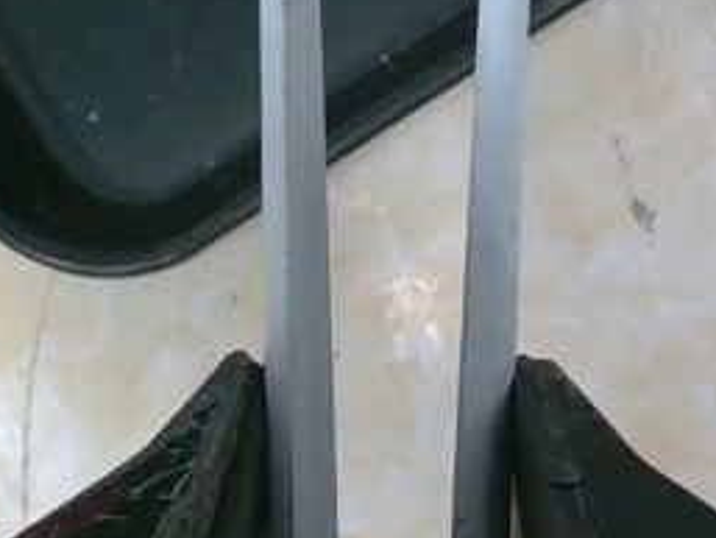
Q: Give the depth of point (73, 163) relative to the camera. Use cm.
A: Looks like 28.1cm.
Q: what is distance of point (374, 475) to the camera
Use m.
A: Approximately 0.276m.
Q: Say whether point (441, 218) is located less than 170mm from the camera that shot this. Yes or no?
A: No
